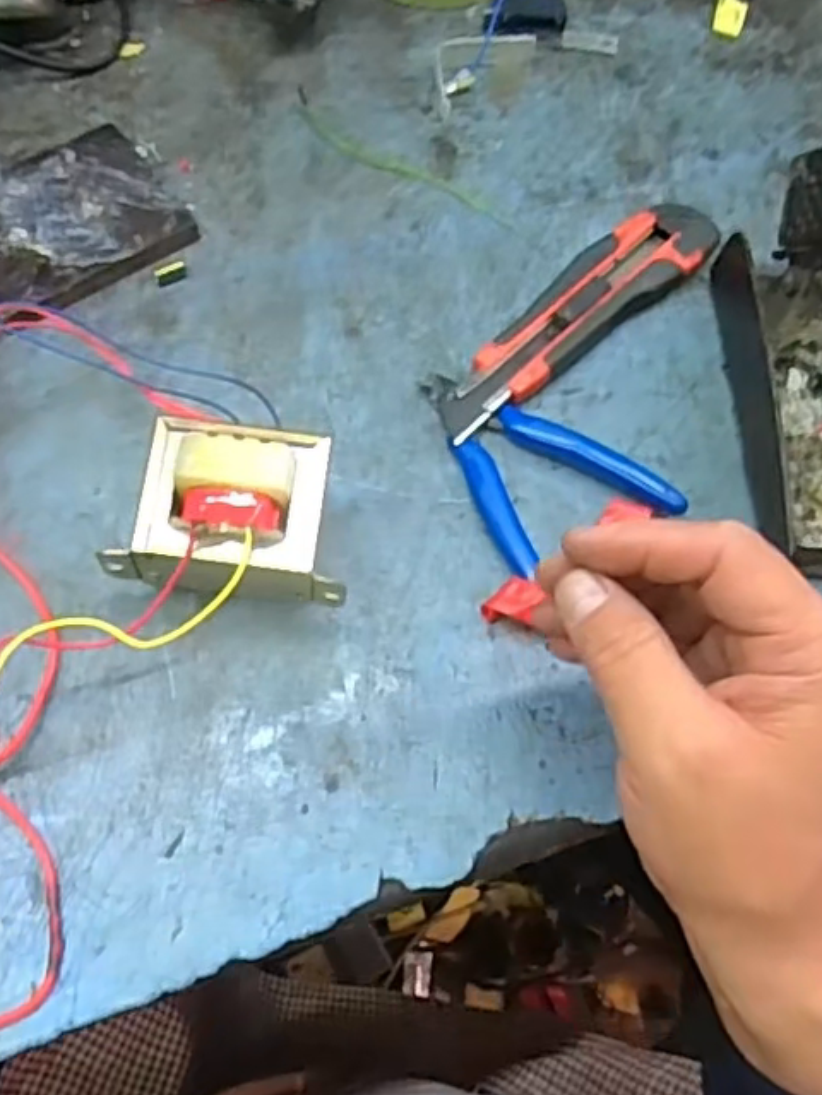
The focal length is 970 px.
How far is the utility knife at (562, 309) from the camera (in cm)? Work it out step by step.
Opposite edges: (439, 415), (703, 213)
Actual size across the view ~ 15.5 cm
Size in the image = sqrt((703 - 439)**2 + (415 - 213)**2) = 332 px
Distance = focal length * actual size / size in the image = 970 * 15.5 / 332 = 45.3 cm
